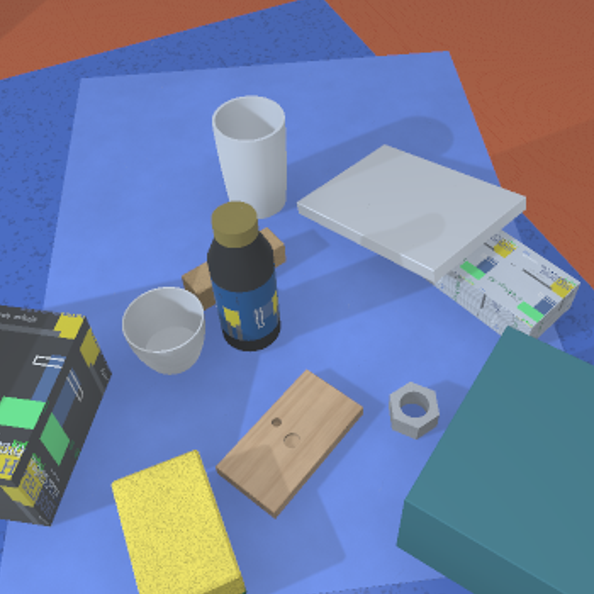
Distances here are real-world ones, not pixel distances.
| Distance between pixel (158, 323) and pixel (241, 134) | 18.4 cm |
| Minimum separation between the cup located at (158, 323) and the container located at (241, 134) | 11.6 cm |
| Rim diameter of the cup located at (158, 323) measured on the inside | 5.5 cm |
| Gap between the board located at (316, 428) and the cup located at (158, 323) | 6.8 cm |
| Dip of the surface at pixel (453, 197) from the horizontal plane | 15 degrees |
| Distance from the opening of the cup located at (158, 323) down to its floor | 3.9 cm |
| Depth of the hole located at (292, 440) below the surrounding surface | 0.3 cm |
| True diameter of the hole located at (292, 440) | 1.2 cm |
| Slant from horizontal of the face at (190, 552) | 0 degrees |
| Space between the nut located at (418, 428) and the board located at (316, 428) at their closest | 1.9 cm |
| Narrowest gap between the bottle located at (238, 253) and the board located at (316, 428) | 4.0 cm |
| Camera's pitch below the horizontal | 52 degrees |
